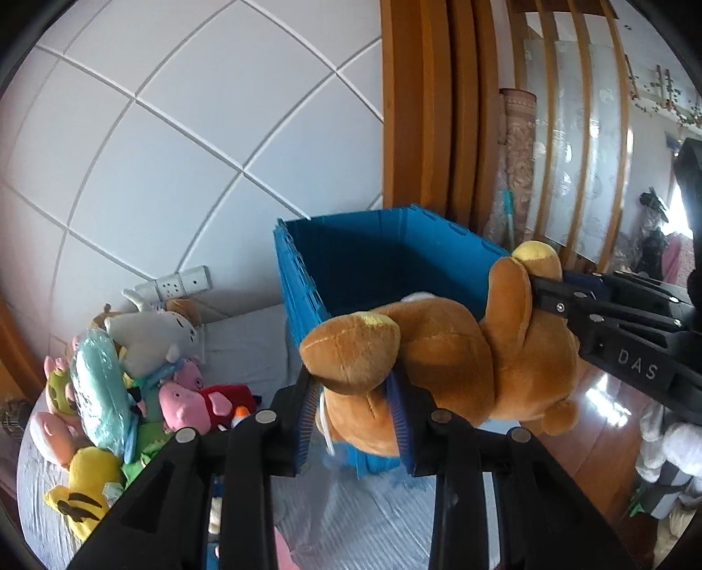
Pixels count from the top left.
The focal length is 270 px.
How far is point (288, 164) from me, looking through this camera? 71.1 cm.
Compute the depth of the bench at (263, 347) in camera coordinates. 69.3 cm.
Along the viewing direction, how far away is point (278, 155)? 68.4 cm.
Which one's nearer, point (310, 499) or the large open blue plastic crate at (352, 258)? Point (310, 499).
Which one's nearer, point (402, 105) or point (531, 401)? Point (531, 401).
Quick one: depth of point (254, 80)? 53.2 cm.
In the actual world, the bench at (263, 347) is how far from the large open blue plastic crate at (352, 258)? 35.1 cm.
